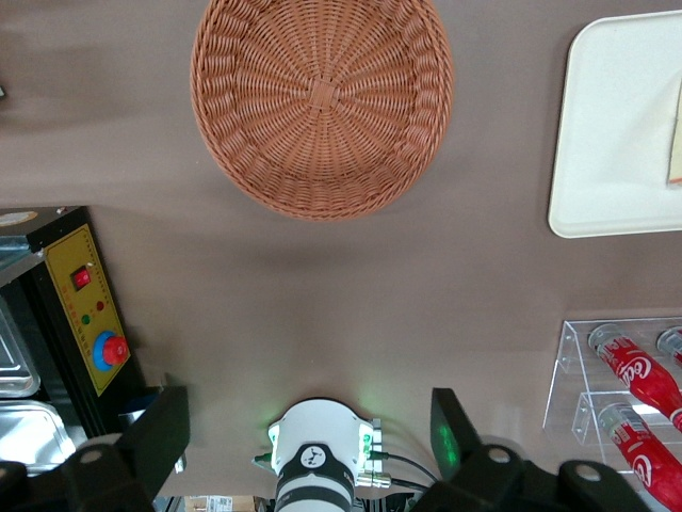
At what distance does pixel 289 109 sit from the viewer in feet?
1.670

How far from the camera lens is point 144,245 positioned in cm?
60.9

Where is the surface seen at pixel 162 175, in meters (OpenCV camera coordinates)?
(-0.247, -0.117, 0.561)

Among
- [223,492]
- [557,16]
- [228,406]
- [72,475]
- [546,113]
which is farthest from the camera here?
[223,492]

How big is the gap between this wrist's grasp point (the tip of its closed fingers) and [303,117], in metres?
0.420

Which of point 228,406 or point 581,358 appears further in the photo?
point 228,406

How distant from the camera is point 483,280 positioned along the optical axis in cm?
61.5

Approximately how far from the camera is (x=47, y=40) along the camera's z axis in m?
0.495

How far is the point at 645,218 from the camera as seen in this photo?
22.28 inches

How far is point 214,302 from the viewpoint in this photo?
647mm

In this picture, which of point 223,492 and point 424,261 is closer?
point 424,261

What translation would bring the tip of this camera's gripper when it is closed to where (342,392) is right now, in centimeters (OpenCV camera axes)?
(1.0, 17.4, 55.3)

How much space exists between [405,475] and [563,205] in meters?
0.577

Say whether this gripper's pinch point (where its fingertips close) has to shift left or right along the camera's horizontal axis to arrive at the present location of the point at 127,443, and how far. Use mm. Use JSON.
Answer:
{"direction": "left", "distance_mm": 48}

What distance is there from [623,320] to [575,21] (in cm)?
43.5

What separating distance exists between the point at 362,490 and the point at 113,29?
0.861 meters

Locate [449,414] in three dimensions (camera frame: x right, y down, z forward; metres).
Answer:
(0.032, 0.047, 0.126)

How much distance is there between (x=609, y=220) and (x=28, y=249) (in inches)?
29.16

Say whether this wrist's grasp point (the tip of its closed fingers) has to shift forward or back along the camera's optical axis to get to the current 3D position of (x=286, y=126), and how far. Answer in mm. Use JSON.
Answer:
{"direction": "forward", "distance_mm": 354}

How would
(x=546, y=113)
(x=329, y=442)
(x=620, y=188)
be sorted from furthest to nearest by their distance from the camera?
(x=329, y=442) > (x=620, y=188) > (x=546, y=113)

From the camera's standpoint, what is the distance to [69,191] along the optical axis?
57.5 cm

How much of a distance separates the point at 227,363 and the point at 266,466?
0.236 m

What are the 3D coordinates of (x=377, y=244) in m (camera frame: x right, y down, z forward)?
(0.049, -0.024, 0.596)

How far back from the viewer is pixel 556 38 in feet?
1.568

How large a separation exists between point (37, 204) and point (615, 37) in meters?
0.778

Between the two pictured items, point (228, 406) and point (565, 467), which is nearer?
point (565, 467)

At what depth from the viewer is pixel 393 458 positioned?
750 millimetres
